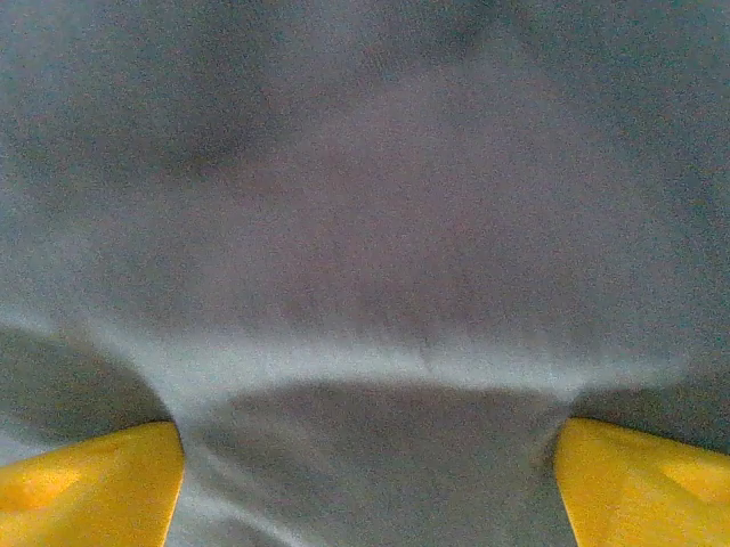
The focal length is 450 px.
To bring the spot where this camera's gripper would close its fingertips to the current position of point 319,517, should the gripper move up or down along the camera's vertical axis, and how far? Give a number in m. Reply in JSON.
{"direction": "down", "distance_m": 0.026}

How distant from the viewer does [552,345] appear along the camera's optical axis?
3.45 inches

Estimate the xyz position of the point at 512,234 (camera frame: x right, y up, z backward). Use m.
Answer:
(0.028, 0.008, -0.082)

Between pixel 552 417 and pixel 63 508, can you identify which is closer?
pixel 63 508

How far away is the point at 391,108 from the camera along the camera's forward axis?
7.9 centimetres

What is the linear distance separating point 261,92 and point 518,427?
85mm

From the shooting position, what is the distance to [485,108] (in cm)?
7.7

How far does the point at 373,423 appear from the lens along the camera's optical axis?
0.10m

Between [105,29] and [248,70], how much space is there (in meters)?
0.03

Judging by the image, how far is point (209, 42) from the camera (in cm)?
8.1

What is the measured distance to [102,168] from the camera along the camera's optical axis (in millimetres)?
93

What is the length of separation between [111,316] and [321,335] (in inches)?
1.88

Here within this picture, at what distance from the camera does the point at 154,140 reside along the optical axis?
0.09 metres

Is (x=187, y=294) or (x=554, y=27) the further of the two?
(x=187, y=294)

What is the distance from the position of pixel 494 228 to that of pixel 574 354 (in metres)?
0.03

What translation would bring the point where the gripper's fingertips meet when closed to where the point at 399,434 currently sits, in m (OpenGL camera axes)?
(0.008, -0.001, -0.008)

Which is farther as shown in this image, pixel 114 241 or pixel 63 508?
pixel 114 241

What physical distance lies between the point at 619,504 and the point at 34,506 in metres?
0.09

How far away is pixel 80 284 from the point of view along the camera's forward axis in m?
0.10

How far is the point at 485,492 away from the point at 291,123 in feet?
0.29

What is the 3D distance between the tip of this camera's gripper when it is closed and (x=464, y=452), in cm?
2.3

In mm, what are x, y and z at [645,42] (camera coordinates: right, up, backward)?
(45, 36, -70)

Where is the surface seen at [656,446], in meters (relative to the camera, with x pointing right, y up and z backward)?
(0.051, -0.029, -0.076)

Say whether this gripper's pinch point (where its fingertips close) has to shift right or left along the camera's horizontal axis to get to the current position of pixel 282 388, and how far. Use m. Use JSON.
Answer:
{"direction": "left", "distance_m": 0.018}

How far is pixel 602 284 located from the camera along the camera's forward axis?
82 millimetres
